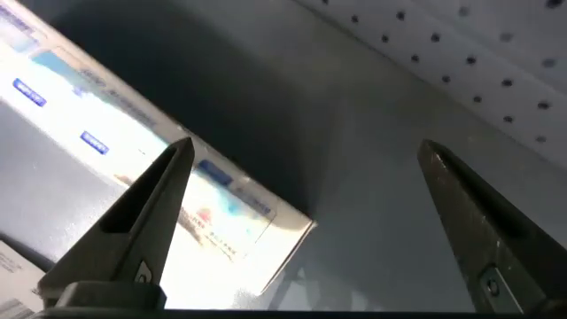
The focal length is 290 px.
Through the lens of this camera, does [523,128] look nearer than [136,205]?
No

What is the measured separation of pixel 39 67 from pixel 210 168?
0.10m

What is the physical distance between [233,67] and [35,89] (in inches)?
4.41

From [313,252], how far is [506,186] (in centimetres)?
14.2

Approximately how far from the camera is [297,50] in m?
0.21

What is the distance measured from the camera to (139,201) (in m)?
0.09

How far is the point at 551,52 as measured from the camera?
14.9 cm

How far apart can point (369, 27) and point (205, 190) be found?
149mm

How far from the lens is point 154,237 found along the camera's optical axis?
0.09 m

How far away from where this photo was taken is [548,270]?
0.07 meters

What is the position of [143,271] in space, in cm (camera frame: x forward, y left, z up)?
(8.2, 4.0, -3.2)

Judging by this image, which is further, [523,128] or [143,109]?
[523,128]

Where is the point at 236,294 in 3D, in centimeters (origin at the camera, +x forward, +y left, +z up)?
(17.4, 2.8, -8.1)

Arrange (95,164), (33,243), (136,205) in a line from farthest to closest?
(33,243) → (95,164) → (136,205)

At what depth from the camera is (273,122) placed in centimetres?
20.1

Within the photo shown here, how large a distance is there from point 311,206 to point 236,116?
7.9cm

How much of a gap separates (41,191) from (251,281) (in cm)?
15.0

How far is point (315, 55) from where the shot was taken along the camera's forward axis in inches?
8.31

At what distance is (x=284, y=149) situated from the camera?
0.20 metres

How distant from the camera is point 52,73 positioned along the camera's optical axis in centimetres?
14.6

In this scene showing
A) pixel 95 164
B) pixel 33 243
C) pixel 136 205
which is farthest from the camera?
pixel 33 243

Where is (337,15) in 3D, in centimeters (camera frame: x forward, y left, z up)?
(20.0, -3.6, 9.7)

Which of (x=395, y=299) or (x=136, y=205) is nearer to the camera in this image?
(x=136, y=205)
